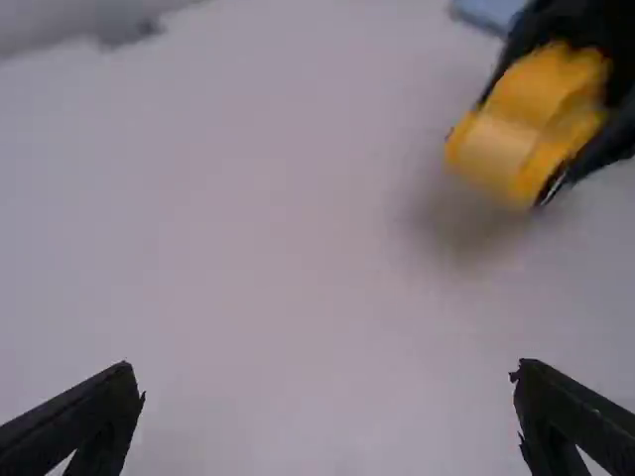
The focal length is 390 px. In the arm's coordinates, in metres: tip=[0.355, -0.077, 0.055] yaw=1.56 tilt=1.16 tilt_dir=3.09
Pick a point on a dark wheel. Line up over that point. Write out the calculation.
Dark wheel: at (551, 186)
Spot straight below the gripper: (306, 462)
Offset right in the picture ≈ 0.115 m
Offset up in the picture ≈ 0.109 m
Picture right, in the arm's axes = (cos(yaw), sin(yaw)) = (cos(1.56), sin(1.56)) = (0.011, 1.000)
Picture up, in the arm's axes = (-sin(yaw), cos(yaw)) = (-1.000, 0.011)
Move = offset right × picture right + offset up × picture up = 0.115 × (0.011, 1.000) + 0.109 × (-1.000, 0.011) = (-0.108, 0.116) m
Goal = tip + move = (0.355, -0.077) + (-0.108, 0.116) = (0.247, 0.039) m
Length of the move = √((-0.108)² + 0.116²) = 0.158 m
Lined up before the move (within 0.02 m)? 0.158 ≥ 0.02, so no
